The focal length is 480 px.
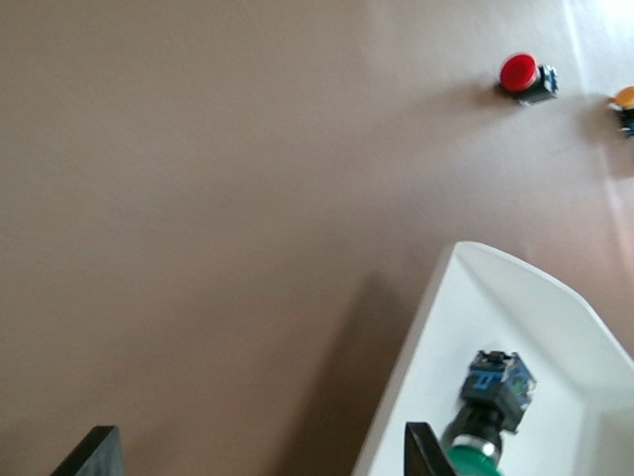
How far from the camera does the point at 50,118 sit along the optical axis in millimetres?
248

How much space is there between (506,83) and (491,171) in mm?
100

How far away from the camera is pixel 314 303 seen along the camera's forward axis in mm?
350

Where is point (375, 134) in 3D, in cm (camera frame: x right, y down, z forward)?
(4.9, -8.7, 41.1)

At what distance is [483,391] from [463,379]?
0.02 metres

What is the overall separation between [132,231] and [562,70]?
0.63 m

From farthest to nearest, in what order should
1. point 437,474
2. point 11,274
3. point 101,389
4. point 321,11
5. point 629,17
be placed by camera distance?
point 629,17 → point 321,11 → point 101,389 → point 11,274 → point 437,474

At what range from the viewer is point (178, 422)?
27.5 centimetres

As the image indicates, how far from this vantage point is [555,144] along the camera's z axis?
633 millimetres

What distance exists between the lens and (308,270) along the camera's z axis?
0.35 m

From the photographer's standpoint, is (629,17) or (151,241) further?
(629,17)

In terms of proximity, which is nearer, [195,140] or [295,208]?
[195,140]

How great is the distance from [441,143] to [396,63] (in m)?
0.09

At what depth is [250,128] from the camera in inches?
12.97

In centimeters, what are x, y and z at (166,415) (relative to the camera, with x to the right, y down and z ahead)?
(-8.7, 10.3, 27.1)

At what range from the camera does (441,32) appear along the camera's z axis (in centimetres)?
49.0

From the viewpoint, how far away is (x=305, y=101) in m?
0.36

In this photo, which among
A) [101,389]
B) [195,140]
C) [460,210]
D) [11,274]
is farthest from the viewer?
[460,210]

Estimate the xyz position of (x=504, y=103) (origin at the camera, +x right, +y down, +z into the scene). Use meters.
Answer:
(0.211, -0.152, 0.557)

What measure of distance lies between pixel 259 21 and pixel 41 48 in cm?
15.2

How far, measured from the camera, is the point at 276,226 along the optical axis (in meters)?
0.34

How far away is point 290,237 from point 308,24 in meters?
0.17

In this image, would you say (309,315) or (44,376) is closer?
(44,376)
